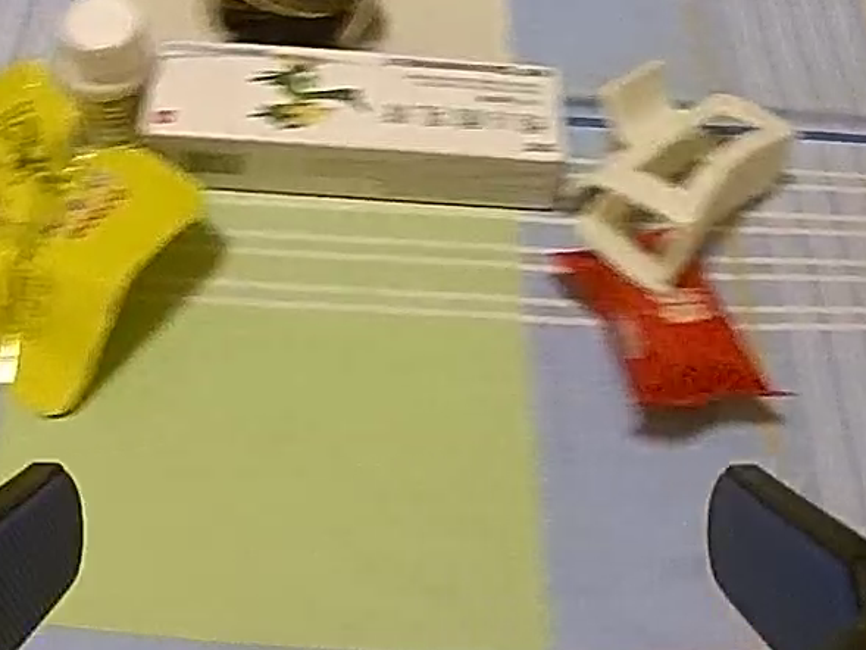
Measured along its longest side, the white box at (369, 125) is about 125 mm.
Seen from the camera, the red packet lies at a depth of 289 mm.
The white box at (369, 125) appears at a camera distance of 324 mm.
